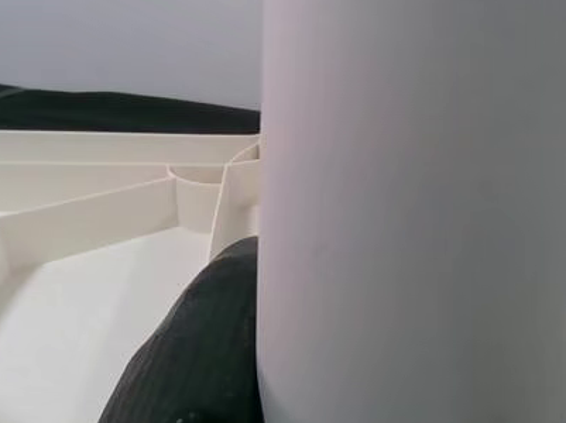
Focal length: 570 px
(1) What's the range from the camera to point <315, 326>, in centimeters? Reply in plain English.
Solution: The camera is separated from point <315, 326> by 5.3 cm.
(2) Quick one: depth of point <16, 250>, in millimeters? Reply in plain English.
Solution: The distance from the camera to point <16, 250> is 334 mm.
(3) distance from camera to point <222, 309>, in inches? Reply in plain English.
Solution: The camera is separated from point <222, 309> by 2.6 in.
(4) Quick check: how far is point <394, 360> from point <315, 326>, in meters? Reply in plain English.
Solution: The distance separating point <394, 360> and point <315, 326> is roughly 0.008 m.
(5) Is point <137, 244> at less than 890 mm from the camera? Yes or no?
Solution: Yes.
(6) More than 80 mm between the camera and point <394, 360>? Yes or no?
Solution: No.
